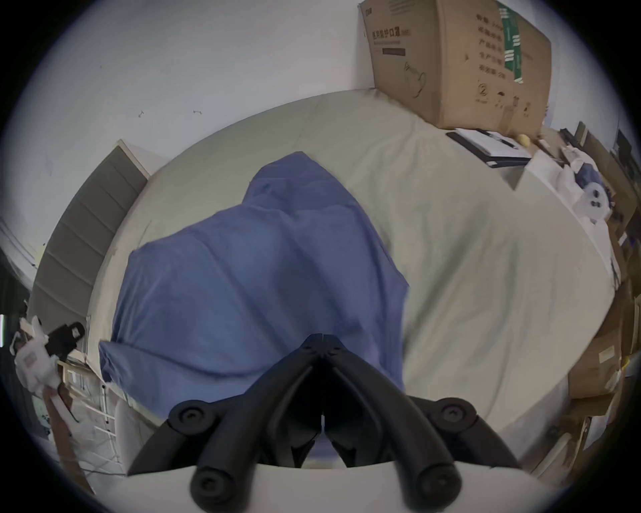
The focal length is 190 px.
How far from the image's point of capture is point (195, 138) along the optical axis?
797 millimetres

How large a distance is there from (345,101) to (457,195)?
60.8 centimetres

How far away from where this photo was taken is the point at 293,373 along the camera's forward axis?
0.067 metres

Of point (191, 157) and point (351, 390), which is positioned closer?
point (351, 390)

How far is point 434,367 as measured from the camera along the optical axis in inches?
5.89

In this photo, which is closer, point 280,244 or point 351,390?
point 351,390

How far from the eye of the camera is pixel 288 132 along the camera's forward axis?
0.487 metres

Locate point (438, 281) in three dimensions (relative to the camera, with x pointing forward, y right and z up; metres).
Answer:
(0.192, 0.137, -0.028)

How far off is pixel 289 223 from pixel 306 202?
50mm

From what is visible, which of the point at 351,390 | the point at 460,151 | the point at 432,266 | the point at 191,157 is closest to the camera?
the point at 351,390

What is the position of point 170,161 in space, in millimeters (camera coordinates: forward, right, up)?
(851, -947, 602)

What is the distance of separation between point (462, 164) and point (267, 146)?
0.485m

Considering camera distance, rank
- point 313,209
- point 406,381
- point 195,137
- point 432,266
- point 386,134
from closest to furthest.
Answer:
point 406,381 → point 432,266 → point 313,209 → point 386,134 → point 195,137

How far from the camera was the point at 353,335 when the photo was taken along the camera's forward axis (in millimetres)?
175

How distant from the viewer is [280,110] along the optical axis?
2.210ft

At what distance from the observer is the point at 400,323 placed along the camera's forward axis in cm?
18.0

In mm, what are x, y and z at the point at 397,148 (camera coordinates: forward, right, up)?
(334, 161, 226)

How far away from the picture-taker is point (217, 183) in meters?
0.424

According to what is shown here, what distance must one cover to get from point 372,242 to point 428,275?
0.079 m

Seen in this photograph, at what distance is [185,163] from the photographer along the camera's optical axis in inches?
25.35

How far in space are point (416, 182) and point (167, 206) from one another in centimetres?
67.0

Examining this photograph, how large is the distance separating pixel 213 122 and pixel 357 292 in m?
1.128
